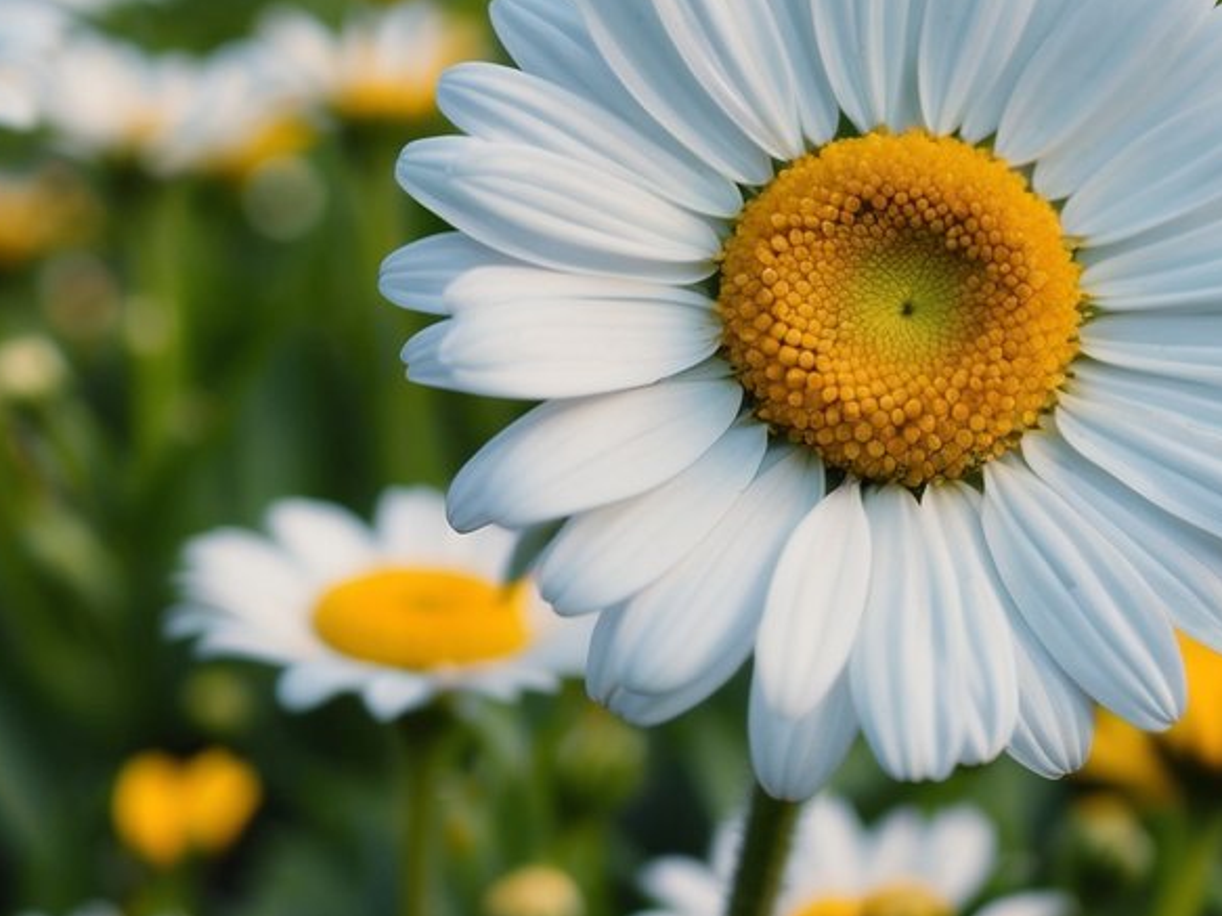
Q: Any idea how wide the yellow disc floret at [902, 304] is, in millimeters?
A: It's about 20 millimeters across.
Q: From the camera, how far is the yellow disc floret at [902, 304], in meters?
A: 0.182 meters, roughly.
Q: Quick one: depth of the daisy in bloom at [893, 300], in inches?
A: Roughly 7.2 inches from the viewpoint.
